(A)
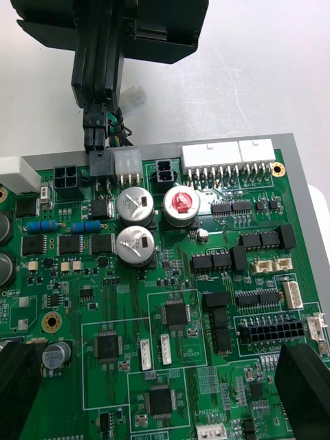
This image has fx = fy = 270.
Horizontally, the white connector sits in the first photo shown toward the right.
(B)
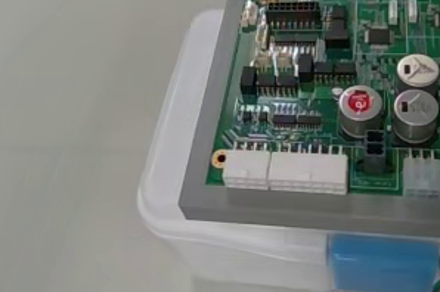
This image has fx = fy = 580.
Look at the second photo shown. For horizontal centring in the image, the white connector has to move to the left.
